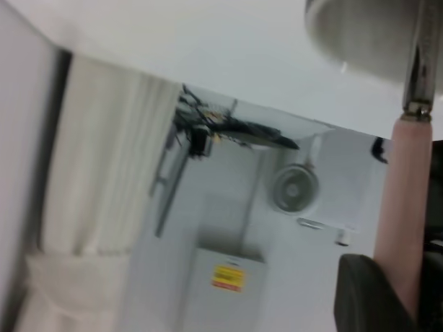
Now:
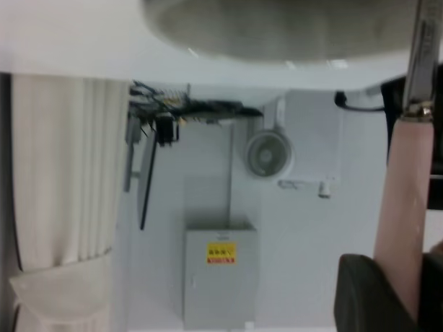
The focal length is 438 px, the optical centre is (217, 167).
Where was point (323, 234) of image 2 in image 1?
[334, 282]
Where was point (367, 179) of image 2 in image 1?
hidden
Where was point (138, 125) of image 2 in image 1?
[173, 132]
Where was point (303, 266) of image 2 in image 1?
[307, 310]
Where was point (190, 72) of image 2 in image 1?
[247, 89]
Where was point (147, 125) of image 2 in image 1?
[183, 133]
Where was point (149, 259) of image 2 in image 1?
[155, 269]
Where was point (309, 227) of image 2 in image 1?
[321, 271]
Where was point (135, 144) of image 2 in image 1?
[167, 150]
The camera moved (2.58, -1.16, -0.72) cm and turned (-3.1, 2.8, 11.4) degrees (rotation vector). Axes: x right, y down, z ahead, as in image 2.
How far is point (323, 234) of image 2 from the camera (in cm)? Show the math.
Same point in image 1: (334, 282)
Lens distortion: small
With the camera's turn undone = (334, 282) rotated by (3.1, -2.8, -11.4) degrees = (328, 233)
Parallax in x = 328 - 323 = 5 px, too small to triangulate
Depth by eye ~ 325.7 cm
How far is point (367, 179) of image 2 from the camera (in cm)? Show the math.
Same point in image 1: hidden, so can't triangulate
Depth by eye ~ 320.5 cm
